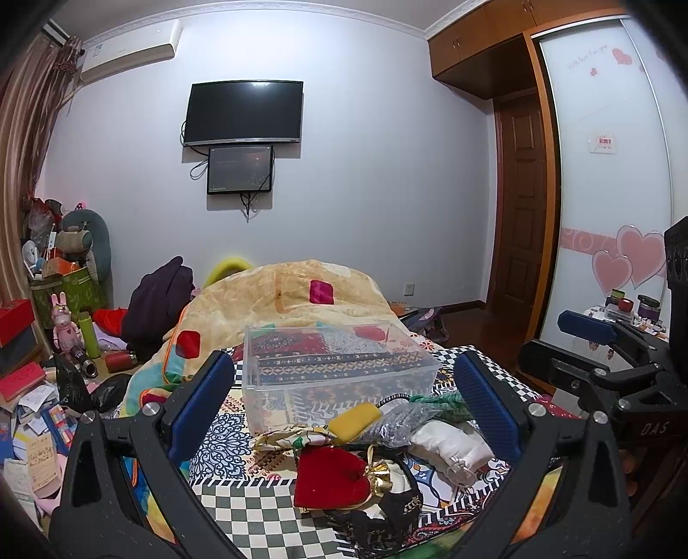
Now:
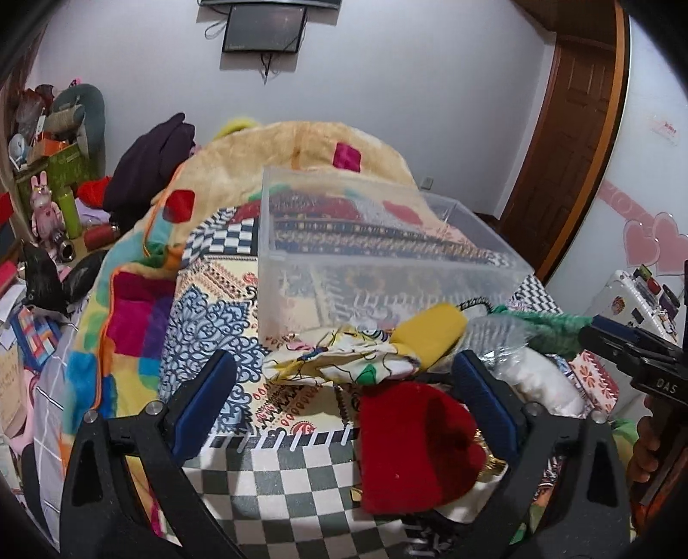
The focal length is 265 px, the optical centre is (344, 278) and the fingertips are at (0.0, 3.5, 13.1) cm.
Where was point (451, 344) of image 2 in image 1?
[363, 426]
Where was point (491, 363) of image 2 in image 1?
[386, 434]
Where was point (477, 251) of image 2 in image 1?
[423, 355]
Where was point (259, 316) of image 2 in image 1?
[248, 421]
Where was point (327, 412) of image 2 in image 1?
[289, 469]
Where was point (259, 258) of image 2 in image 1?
[244, 389]
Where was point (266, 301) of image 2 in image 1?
[251, 413]
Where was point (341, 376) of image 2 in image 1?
[286, 444]
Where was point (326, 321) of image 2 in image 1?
[291, 422]
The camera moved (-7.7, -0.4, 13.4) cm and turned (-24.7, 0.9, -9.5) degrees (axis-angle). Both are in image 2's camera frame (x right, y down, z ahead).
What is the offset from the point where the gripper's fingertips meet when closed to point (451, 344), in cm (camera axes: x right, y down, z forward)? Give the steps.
Match in image 1: (363, 426)
Lens distortion: too large to triangulate
Depth ~ 17.5 cm
Right of the camera ~ 7.6 cm
Down from the camera ~ 4.8 cm
Offset = (right, down, depth) - fingertips = (7.6, 4.8, 17.5) - (0.0, 3.5, 13.1) = (7.6, 1.3, 4.4) cm
Between the fingers? no
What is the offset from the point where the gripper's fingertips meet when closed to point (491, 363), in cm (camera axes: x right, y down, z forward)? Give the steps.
Match in image 1: (386, 434)
Lens distortion: too large to triangulate
Depth ~ 15.2 cm
Right of the camera ~ 9.9 cm
Down from the camera ~ 5.8 cm
Offset = (right, down, depth) - fingertips = (9.9, 5.8, 15.2) - (0.0, 3.5, 13.1) = (9.9, 2.3, 2.1) cm
Between the fingers? no
